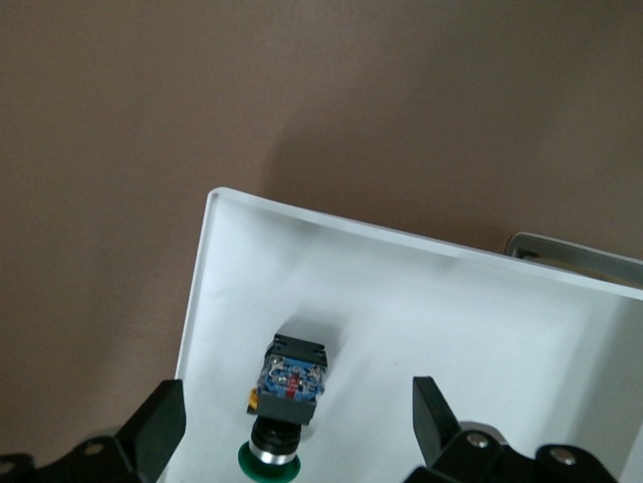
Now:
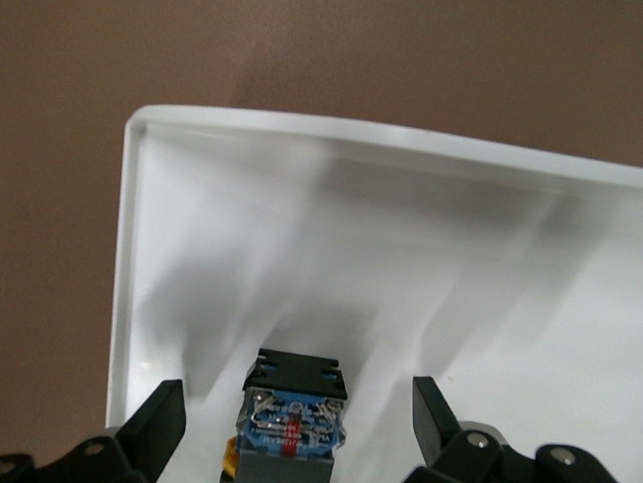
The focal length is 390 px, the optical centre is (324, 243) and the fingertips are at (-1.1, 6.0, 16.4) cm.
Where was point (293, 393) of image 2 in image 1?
[295, 360]
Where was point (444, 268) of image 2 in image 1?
[396, 292]
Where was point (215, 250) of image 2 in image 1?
[255, 272]
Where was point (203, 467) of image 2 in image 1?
[232, 408]
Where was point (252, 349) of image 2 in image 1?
[271, 333]
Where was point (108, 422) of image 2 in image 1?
[176, 372]
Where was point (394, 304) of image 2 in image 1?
[363, 313]
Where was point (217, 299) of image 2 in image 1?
[253, 302]
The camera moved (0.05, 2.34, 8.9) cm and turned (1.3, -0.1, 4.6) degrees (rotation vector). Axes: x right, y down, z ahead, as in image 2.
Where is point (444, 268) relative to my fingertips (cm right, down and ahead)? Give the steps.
Same point in image 1: (396, 292)
Lens distortion: small
With the camera's turn undone = (396, 292) rotated by (-1.3, 0.1, -4.6) degrees = (401, 295)
Parallax in x = 401 - 444 = -43 px
Pixels from centre = 401 - 324 = 77 px
Depth = (focal length * move right - pixels from centre * move ahead) / parallax = (390 * 0.05 - 77 * 8.9) / (-43) = (19.5 - 685.3) / (-43) = -665.8 / (-43) = 15.5 cm
Right of the camera = (x - centre x) * depth / focal length = (444 - 324) * 15.5 / 390 = 4.8 cm
Down from the camera = (y - centre y) * depth / focal length = (268 - 243) * 15.5 / 390 = 1.0 cm
From the fingertips = (right, down, depth) - fingertips = (4.8, 1.0, 15.5) - (-1.1, 6.0, 16.4) = (5.9, -5.0, -0.9) cm
Between the fingers? no
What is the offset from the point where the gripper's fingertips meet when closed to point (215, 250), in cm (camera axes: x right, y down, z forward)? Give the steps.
Same point in image 1: (255, 272)
Lens distortion: small
With the camera's turn undone = (255, 272) rotated by (-1.3, 0.1, -4.6) degrees = (258, 286)
Parallax in x = 258 - 215 = 43 px
Pixels from centre = 258 - 324 = -66 px
Depth = (focal length * move right - pixels from centre * move ahead) / parallax = (390 * 0.05 - (-66) * 8.9) / 43 = (19.5 - (-587.4)) / 43 = 606.9 / 43 = 14.1 cm
Right of the camera = (x - centre x) * depth / focal length = (215 - 324) * 14.1 / 390 = -3.9 cm
Down from the camera = (y - centre y) * depth / focal length = (250 - 243) * 14.1 / 390 = 0.3 cm
From the fingertips = (right, down, depth) - fingertips = (-3.9, 0.3, 14.1) - (-1.1, 6.0, 16.4) = (-2.8, -5.7, -2.3) cm
Between the fingers? no
